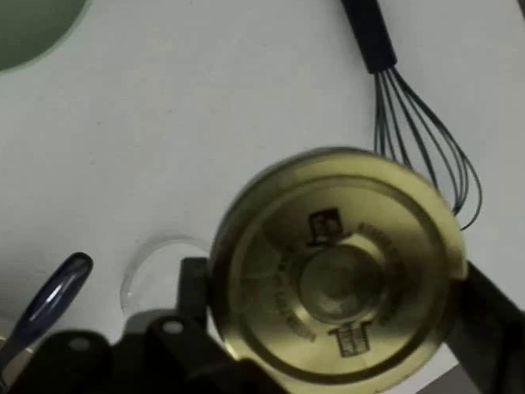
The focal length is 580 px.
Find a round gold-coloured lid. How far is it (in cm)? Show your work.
Location: (338, 258)
Endpoints: (233, 205), (441, 341)
Apparent size = √((441 - 233)² + (341 - 205)²) = 249 px
Real size ≈ 6.6 cm
Depth = focal length · real size / apparent size = 580 · 6.6 / 249 = 15.4 cm
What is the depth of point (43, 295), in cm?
30.9
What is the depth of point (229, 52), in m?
0.409
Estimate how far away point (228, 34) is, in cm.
40.4
